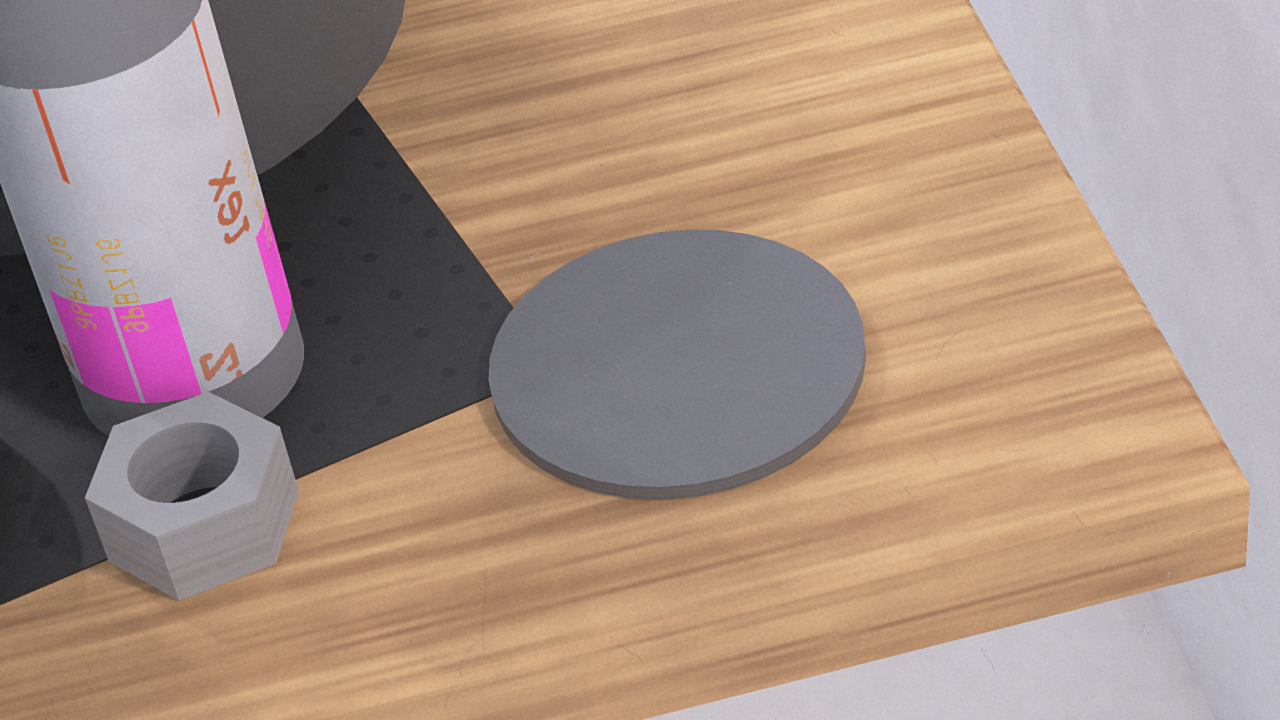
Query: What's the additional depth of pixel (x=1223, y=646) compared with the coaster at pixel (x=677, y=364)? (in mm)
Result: Approximately 869 mm.
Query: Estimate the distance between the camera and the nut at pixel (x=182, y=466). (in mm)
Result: Approximately 584 mm.
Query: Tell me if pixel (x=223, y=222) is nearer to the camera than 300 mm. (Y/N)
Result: N.
